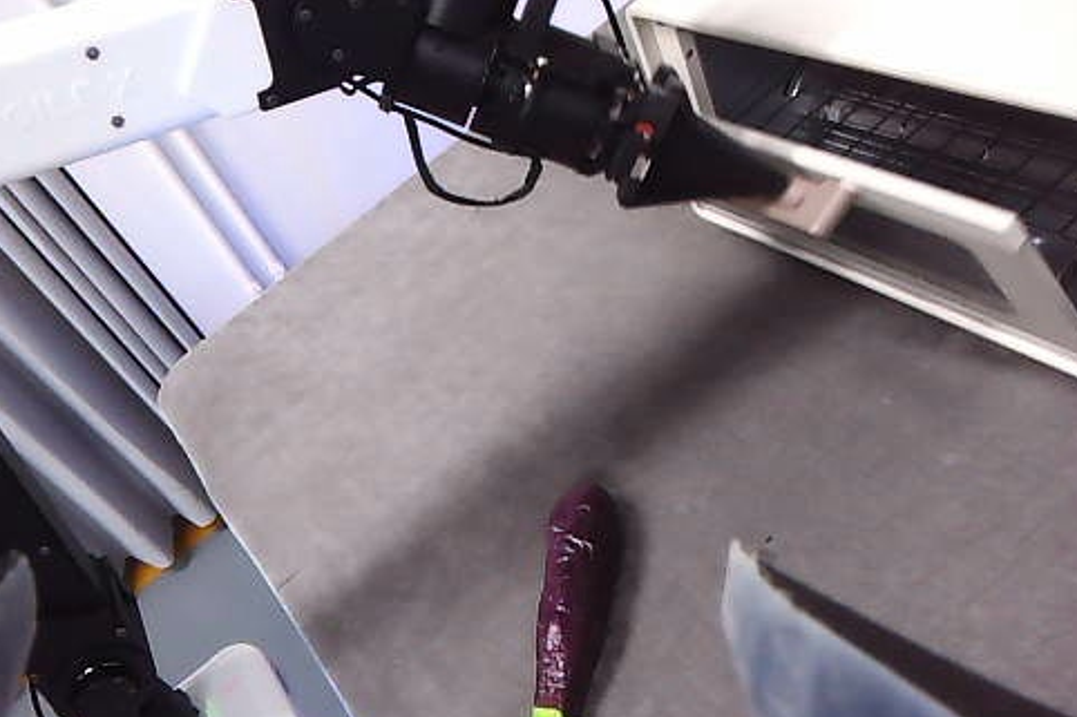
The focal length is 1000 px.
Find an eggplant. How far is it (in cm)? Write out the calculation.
Location: (575, 601)
Edge pixels: (536, 620), (609, 628)
Apparent size = √((609 - 536)² + (628 - 620)²) = 73 px
Physical size ≈ 4.2 cm
Depth = focal length · physical size / apparent size = 1000 · 4.2 / 73 = 57.5 cm
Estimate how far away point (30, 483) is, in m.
0.525
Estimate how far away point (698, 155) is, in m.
0.506
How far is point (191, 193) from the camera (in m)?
1.526
